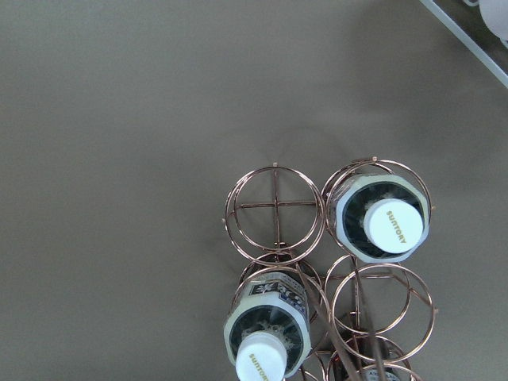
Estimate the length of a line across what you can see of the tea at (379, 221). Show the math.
True size ~ 6.7 cm
Edges: (379, 175), (379, 262)
Apparent size = 262 - 175 = 87 px
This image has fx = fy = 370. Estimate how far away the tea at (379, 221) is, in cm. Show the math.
Depth = focal length * true size / apparent size = 370 * 6.7 / 87 = 28.5 cm
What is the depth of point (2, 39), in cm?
45.5
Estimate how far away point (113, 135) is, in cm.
44.7
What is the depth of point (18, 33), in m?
0.453
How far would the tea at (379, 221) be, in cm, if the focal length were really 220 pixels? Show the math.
Depth = focal length * true size / apparent size = 220 * 6.7 / 87 = 16.9 cm
